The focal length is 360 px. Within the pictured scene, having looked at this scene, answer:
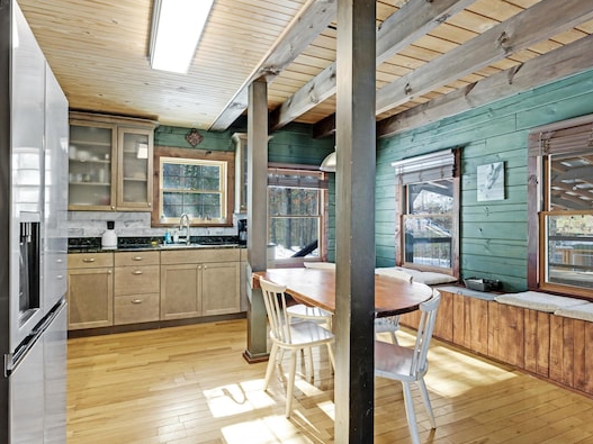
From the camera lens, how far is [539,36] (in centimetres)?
237

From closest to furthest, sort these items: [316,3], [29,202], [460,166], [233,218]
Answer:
[29,202]
[316,3]
[460,166]
[233,218]

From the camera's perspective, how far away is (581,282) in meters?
3.19

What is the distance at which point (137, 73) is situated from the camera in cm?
318

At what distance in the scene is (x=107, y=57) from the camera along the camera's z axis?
2.88 metres

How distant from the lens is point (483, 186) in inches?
156

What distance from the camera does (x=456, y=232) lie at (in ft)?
14.0

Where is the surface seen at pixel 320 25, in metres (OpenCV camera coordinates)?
(0.15, -1.26, 2.31)

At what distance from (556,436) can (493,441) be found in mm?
406

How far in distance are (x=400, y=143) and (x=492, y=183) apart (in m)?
1.61

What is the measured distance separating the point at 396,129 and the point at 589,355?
3318 millimetres

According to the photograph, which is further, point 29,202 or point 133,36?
point 133,36

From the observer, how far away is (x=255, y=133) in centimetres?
333

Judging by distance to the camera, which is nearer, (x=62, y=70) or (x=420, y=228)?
(x=62, y=70)

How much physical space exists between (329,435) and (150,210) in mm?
3464

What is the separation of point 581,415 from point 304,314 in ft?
6.42

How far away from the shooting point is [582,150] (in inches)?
124

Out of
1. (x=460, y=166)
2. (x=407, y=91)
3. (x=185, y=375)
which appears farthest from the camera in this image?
(x=460, y=166)

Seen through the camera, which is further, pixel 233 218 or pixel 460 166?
pixel 233 218

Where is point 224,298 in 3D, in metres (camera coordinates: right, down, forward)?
(-0.90, 0.95, 4.44)

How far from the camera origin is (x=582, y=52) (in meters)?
2.82

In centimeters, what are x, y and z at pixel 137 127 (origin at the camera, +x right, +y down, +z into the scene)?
(-196, -116, 442)

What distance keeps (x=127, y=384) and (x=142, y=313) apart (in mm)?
1401
